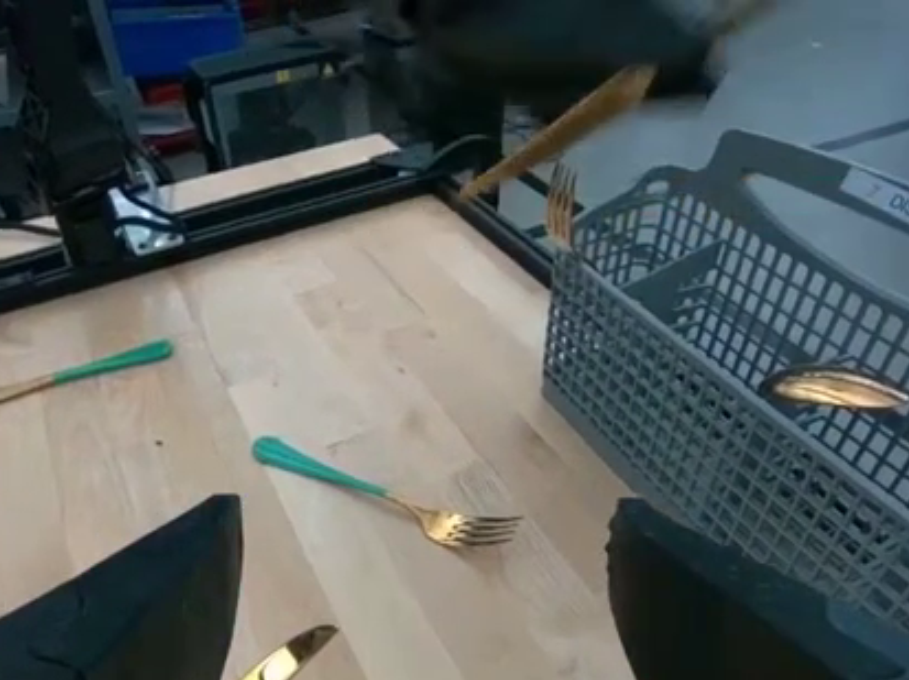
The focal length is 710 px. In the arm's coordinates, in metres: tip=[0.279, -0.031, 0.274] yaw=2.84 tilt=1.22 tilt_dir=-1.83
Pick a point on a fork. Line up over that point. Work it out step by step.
Fork: at (454, 529)
Spot straight below the gripper: below the image
Error right in the image ≈ 0.013 m
Error up in the image ≈ 0.218 m
Image right, in the arm's axes = (cos(yaw), sin(yaw)) = (cos(2.84), sin(2.84)) = (-0.955, 0.297)
Image up, in the arm's axes = (-sin(yaw), cos(yaw)) = (-0.297, -0.955)
Move = error right × image right + error up × image up = 0.013 × (-0.955, 0.297) + 0.218 × (-0.297, -0.955) = (-0.077, -0.204) m
Goal = tip + move = (0.279, -0.031) + (-0.077, -0.204) = (0.202, -0.235) m
Distance to move = √((-0.077)² + (-0.204)²) = 0.218 m
Lined up already (within 0.02 m)? 0.218 ≥ 0.02, so no
